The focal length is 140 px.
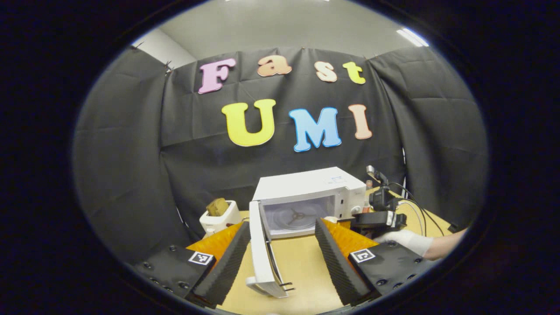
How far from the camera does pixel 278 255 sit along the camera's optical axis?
463mm

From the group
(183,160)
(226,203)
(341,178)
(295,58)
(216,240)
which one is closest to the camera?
(216,240)

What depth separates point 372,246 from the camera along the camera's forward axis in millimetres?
65

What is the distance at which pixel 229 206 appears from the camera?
2.119 ft

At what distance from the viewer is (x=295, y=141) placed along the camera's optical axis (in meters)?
0.947

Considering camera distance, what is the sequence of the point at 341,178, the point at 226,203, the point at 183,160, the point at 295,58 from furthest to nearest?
the point at 295,58
the point at 183,160
the point at 226,203
the point at 341,178

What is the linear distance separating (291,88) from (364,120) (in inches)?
26.86

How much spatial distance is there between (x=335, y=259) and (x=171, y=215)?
1.081 metres

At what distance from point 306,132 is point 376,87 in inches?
38.37

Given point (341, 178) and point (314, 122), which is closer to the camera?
point (341, 178)

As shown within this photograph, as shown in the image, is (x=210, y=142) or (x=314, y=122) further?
(x=314, y=122)

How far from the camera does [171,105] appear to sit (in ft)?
2.435

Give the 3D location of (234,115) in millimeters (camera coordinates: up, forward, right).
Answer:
(339, 853, -298)

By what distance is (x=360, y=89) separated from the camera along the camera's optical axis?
96.6 cm

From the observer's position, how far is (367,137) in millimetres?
1006

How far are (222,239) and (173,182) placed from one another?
38.93 inches

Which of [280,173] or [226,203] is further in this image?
[280,173]

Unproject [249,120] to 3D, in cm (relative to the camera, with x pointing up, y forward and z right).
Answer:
(30.2, 88.9, -20.1)

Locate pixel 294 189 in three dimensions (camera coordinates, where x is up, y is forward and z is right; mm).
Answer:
(-131, 550, 61)

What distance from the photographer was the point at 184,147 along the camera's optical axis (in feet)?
2.583

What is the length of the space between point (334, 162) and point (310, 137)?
0.932 feet

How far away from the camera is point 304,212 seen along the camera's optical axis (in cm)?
70.8
